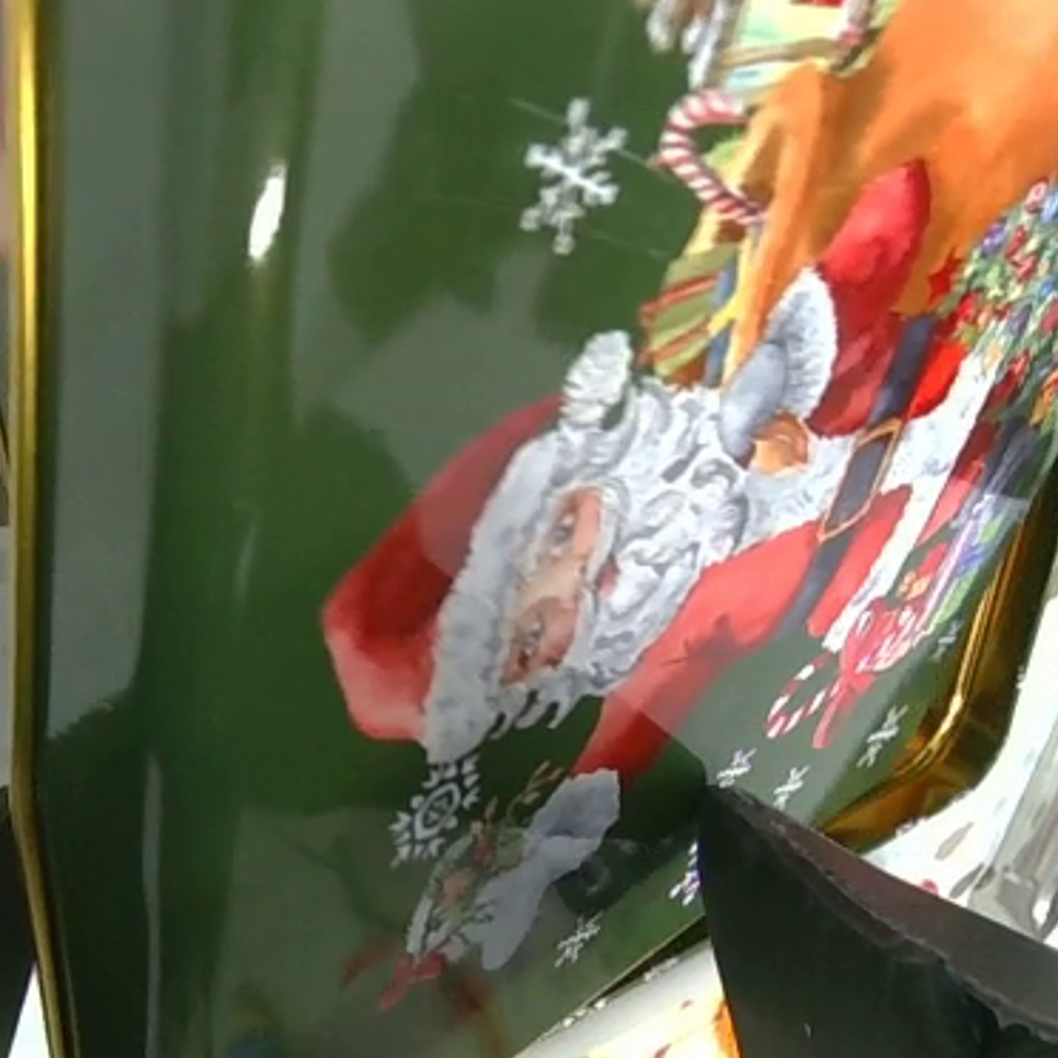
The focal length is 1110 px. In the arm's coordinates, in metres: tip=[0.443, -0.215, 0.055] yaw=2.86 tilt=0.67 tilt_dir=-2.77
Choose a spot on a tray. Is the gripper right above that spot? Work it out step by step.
Tray: at (419, 240)
Spot straight below the gripper: (372, 803)
Offset right in the picture ~ -0.022 m (measured parallel to the ground, though from here the point appears right of the landing spot)
Offset up in the picture ~ 0.078 m
Picture right, in the arm's axes = (cos(yaw), sin(yaw)) = (cos(2.86), sin(2.86)) = (-0.961, 0.278)
Picture up, in the arm's axes = (-sin(yaw), cos(yaw)) = (-0.278, -0.961)
Move = offset right * picture right + offset up * picture up = -0.022 * (-0.961, 0.278) + 0.078 * (-0.278, -0.961) = (-0.001, -0.081) m
New position = tip + move = (0.443, -0.215) + (-0.001, -0.081) = (0.442, -0.296) m
Length of the move = sqrt((-0.001)**2 + (-0.081)**2) = 0.081 m
Lined up (within 0.02 m)? 0.081 >= 0.02, so no
